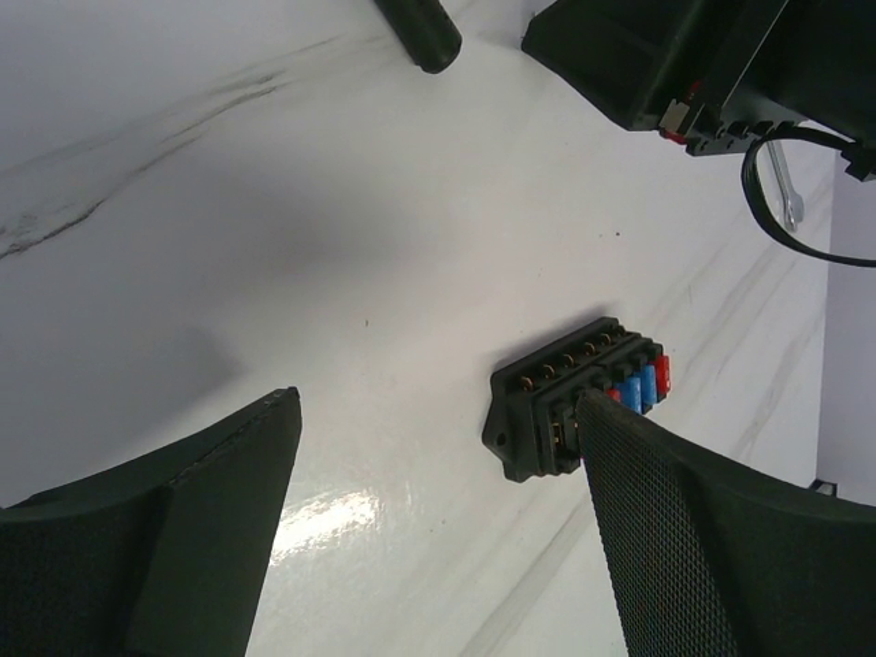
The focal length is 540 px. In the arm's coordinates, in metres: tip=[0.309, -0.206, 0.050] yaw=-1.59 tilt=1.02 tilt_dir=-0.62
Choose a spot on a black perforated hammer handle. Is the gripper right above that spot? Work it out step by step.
Black perforated hammer handle: at (430, 37)
Spot straight below the gripper: (331, 374)
Offset right in the image: about 0.032 m
Offset up in the image: about 0.114 m
Image right, in the arm's axes = (cos(yaw), sin(yaw)) = (cos(-1.59), sin(-1.59)) = (-0.019, -1.000)
Image up, in the arm's axes = (-sin(yaw), cos(yaw)) = (1.000, -0.019)
Move = offset right * image right + offset up * image up = 0.032 * (-0.019, -1.000) + 0.114 * (1.000, -0.019) = (0.113, -0.034) m
Goal = tip + move = (0.309, -0.206) + (0.113, -0.034) = (0.422, -0.240) m
Distance to move = sqrt(0.113^2 + (-0.034)^2) = 0.118 m
Lined up (within 0.02 m)? 0.118 >= 0.02, so no
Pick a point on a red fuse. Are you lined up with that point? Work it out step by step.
Red fuse: at (664, 375)
Spot straight below the gripper: (331, 374)
Offset right in the image: about 0.170 m
Offset up in the image: about -0.017 m
Image right, in the arm's axes = (cos(yaw), sin(yaw)) = (cos(-1.59), sin(-1.59)) = (-0.019, -1.000)
Image up, in the arm's axes = (-sin(yaw), cos(yaw)) = (1.000, -0.019)
Move = offset right * image right + offset up * image up = 0.170 * (-0.019, -1.000) + (-0.017) * (1.000, -0.019) = (-0.020, -0.170) m
Goal = tip + move = (0.309, -0.206) + (-0.020, -0.170) = (0.289, -0.376) m
Distance to move = sqrt((-0.020)^2 + (-0.170)^2) = 0.171 m
Lined up (within 0.02 m)? 0.171 >= 0.02, so no
